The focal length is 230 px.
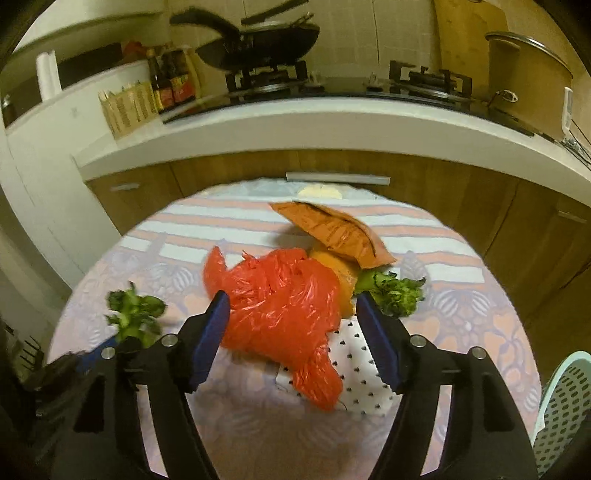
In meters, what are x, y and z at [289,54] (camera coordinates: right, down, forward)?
(-0.013, -0.422, 0.388)

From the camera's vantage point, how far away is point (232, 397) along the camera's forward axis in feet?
0.442

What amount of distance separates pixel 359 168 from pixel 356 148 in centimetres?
3.5

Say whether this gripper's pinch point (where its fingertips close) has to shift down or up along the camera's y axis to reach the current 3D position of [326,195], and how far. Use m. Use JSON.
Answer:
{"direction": "up", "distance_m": 0.093}

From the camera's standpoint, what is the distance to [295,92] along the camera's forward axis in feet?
1.052

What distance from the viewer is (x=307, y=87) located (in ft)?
1.052

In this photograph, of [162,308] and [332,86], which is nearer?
[162,308]

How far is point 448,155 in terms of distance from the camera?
0.720 feet

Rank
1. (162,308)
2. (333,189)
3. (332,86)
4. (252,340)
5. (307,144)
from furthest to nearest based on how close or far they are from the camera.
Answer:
(332,86) > (333,189) > (307,144) > (162,308) > (252,340)

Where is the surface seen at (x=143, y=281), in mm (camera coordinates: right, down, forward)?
(-176, 47, 218)

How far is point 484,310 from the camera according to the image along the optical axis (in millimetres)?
147

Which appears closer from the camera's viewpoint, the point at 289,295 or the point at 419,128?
the point at 289,295

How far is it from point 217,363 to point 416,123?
1.016 feet

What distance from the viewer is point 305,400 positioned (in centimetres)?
13.1

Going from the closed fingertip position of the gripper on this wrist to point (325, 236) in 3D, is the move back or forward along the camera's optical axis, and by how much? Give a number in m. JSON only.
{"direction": "forward", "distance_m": 0.040}

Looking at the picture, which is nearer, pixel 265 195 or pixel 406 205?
pixel 406 205

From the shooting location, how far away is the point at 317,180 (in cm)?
30.5

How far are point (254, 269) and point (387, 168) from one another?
227mm

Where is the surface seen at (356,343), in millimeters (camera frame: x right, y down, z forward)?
(41, 69, 137)

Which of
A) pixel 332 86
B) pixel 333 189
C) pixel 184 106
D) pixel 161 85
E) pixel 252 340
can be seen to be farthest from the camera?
pixel 184 106

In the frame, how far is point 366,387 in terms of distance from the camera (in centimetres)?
12.1

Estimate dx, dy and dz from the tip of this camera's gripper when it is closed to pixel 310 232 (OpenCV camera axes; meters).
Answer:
(0.010, -0.043, 0.045)

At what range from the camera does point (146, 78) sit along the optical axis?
0.502m

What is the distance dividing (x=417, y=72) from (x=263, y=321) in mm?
576

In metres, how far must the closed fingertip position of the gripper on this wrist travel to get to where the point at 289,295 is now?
0.016

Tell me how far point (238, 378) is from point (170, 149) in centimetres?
34.1

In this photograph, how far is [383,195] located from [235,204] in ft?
0.674
